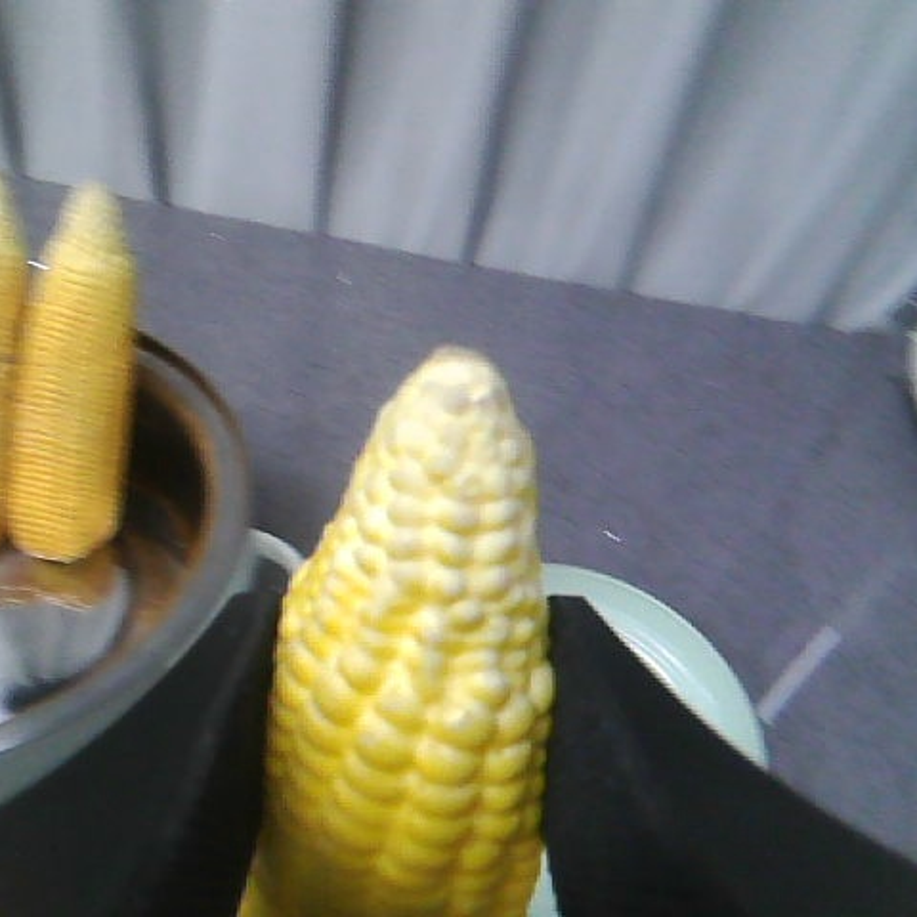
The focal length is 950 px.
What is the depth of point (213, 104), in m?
0.707
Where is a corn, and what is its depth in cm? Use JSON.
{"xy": [75, 354], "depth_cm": 42.0}
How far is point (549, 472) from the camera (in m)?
0.615
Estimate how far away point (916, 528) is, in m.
0.626
